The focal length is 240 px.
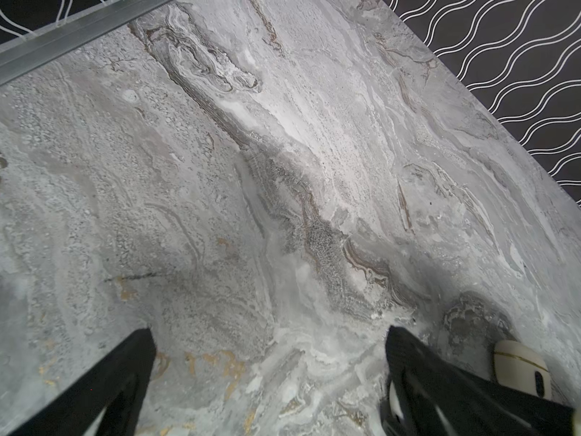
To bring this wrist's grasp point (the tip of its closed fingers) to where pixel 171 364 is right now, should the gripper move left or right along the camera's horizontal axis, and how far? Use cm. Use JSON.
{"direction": "left", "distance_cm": 6.1}

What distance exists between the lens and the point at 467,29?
39.3 cm

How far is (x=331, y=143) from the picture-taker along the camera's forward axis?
0.798 ft

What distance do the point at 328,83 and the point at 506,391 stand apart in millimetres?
280

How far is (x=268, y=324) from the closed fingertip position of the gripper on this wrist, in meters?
0.08

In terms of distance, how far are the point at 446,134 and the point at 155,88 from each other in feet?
1.17

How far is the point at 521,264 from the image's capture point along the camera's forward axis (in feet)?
1.09

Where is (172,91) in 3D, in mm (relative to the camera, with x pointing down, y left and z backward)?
(-93, 94, -181)

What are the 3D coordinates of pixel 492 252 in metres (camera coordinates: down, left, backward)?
(0.037, -0.238, -0.312)

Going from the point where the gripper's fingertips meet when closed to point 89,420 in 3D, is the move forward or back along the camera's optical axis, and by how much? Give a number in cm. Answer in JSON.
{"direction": "back", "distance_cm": 3.2}

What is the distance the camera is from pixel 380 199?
0.828 feet

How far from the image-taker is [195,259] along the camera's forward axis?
0.16m

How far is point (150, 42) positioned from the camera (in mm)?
184

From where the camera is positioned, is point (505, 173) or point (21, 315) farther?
point (505, 173)

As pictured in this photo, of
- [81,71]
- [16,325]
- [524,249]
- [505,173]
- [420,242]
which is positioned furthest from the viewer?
[505,173]

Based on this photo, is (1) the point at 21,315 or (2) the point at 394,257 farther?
(2) the point at 394,257

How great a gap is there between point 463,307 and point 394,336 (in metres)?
0.21

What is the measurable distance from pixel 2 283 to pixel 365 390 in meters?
0.23

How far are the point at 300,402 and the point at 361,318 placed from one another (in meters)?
0.07

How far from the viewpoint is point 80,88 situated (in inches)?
5.97

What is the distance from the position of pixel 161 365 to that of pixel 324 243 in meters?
0.14

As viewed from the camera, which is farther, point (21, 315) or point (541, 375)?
point (541, 375)

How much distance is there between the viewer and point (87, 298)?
128 millimetres

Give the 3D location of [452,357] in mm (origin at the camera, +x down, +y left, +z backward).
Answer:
(116, -144, -238)

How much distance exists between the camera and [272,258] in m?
0.18

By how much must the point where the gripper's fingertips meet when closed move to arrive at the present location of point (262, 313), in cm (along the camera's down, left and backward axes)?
(1.5, 1.2, -7.4)

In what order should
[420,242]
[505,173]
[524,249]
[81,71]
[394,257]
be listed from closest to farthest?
1. [81,71]
2. [394,257]
3. [420,242]
4. [524,249]
5. [505,173]
